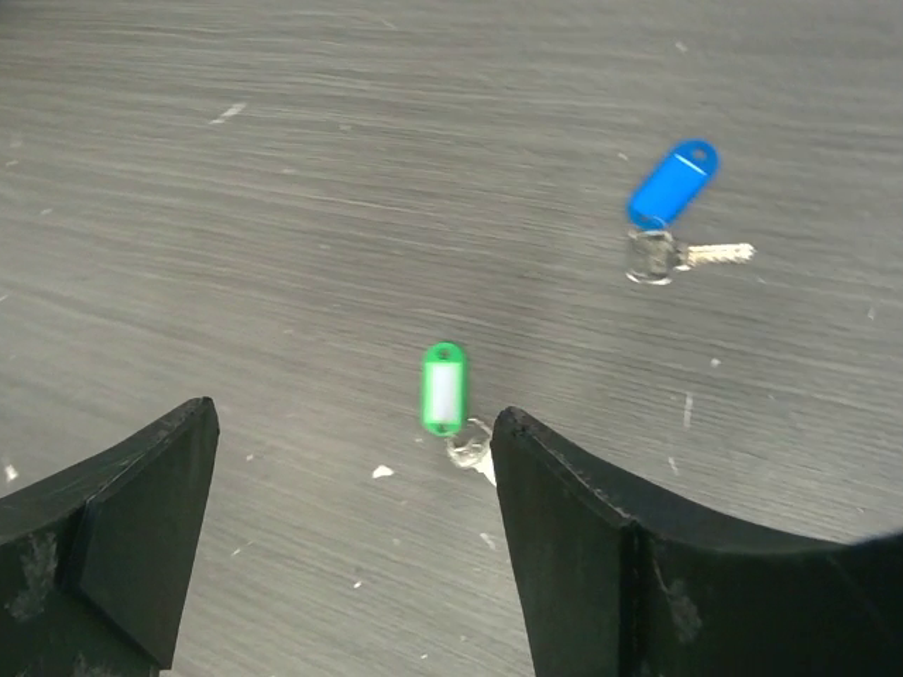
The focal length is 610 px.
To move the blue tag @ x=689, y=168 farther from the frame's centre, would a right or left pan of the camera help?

left

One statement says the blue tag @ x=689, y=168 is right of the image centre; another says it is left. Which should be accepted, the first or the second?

the first

